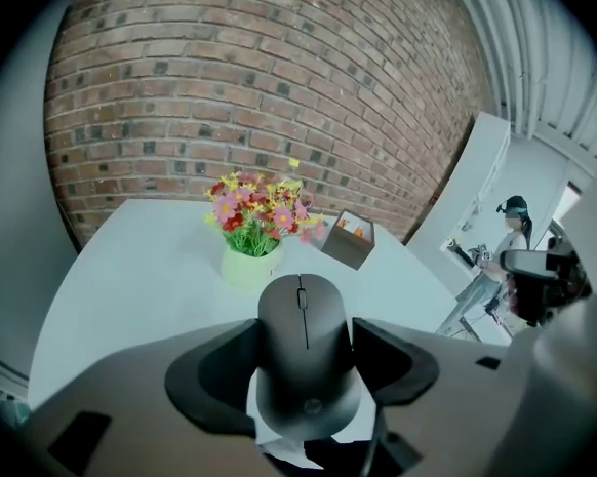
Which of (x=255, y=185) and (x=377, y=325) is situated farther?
(x=255, y=185)

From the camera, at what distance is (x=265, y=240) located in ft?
0.79

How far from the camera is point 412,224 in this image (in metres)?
1.18

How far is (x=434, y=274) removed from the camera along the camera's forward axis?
993 mm

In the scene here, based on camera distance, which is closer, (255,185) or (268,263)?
(255,185)

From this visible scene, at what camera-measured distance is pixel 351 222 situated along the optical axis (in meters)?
0.53

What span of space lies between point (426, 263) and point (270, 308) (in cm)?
146.5

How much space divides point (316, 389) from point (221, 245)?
0.35 meters

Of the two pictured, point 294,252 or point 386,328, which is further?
point 294,252

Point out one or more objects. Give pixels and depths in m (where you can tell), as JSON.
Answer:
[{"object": "computer mouse", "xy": [305, 342], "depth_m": 0.089}, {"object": "flowers", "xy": [260, 212]}]

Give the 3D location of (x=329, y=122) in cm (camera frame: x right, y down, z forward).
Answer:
(10.9, -42.4, 48.5)

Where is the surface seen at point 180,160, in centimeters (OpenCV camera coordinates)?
(-36.9, -24.4, 39.2)

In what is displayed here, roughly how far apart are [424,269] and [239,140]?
926 millimetres

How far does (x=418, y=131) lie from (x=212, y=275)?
1100mm

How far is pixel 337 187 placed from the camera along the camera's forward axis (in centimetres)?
67.7

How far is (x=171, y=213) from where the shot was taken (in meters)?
0.39

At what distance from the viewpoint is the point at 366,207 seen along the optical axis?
0.83m

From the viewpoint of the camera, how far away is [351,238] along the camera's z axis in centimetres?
40.4
